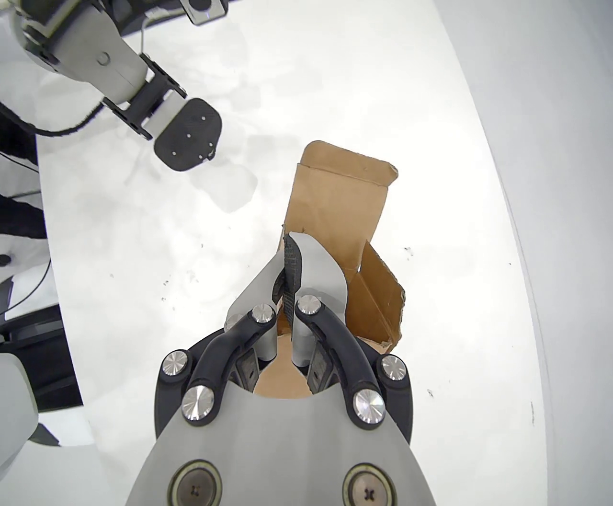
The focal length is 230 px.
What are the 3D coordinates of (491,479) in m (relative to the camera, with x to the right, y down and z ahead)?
(0.261, 0.302, 0.260)

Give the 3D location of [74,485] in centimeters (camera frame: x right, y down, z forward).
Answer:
(-72.6, 79.4, 67.8)

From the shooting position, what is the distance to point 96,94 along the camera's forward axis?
0.298 meters

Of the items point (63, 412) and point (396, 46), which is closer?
point (396, 46)

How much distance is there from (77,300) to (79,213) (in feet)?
0.369

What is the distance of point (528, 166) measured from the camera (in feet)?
1.015

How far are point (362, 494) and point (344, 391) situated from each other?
2.0 cm

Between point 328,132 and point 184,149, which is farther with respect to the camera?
point 328,132

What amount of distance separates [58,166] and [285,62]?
33.3 cm

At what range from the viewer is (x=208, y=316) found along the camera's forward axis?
0.286 m

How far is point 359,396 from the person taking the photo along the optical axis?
5.7cm

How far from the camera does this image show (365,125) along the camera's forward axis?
28.3 cm

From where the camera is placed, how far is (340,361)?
66 mm

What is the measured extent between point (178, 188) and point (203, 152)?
128 millimetres

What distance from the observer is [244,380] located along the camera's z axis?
0.247 feet

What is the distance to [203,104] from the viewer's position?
0.180 metres

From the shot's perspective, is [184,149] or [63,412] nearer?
[184,149]
